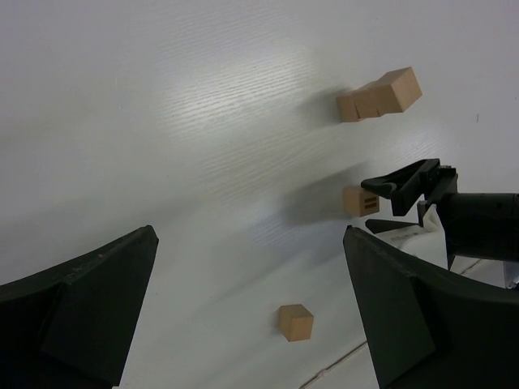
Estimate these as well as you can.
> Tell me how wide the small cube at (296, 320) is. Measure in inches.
1.6 in wide.
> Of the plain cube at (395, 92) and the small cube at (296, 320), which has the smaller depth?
The plain cube is closest.
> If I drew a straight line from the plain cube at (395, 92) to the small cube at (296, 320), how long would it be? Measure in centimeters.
It comes to 25.9 cm.
